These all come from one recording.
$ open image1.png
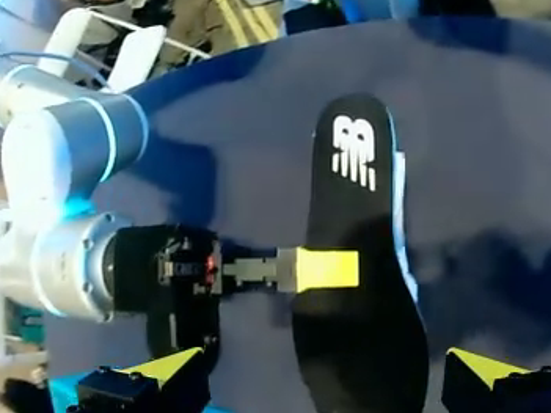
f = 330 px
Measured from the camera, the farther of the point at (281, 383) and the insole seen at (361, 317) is the point at (281, 383).
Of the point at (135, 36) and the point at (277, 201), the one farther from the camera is the point at (135, 36).
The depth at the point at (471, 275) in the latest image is 0.361 m.
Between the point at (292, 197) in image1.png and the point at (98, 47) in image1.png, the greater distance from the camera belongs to the point at (98, 47) in image1.png.
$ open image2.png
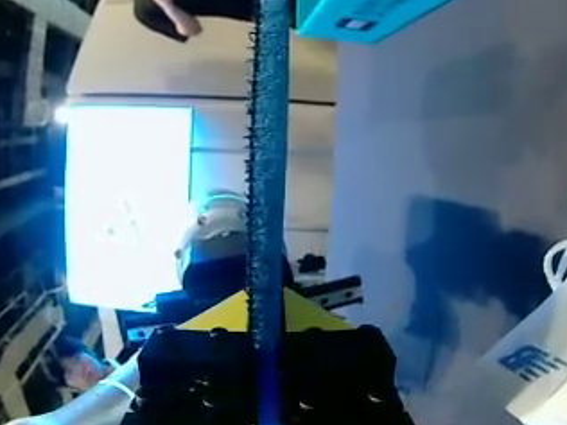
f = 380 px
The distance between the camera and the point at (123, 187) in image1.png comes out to 0.655 m.
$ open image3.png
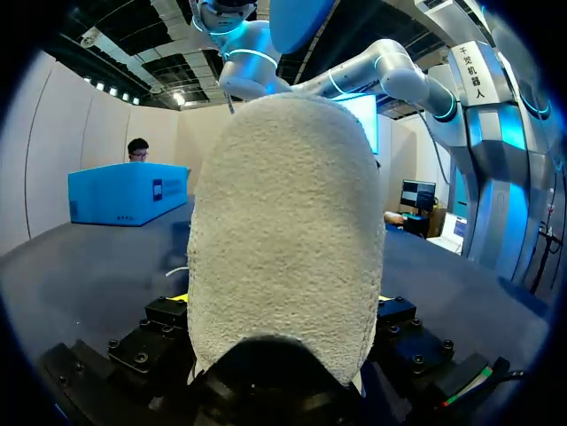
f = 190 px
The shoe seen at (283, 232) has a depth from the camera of 0.052 m.
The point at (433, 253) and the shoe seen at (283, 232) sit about 0.355 m from each other.
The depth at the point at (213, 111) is 2.164 m.
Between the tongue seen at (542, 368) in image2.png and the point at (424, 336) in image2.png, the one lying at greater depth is the point at (424, 336) in image2.png.
